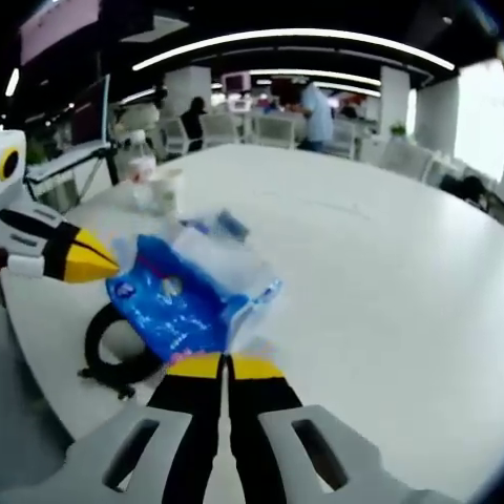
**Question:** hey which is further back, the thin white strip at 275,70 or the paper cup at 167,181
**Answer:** The thin white strip

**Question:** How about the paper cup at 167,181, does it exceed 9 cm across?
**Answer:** No

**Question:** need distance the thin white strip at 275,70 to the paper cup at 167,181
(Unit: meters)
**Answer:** 5.709 m

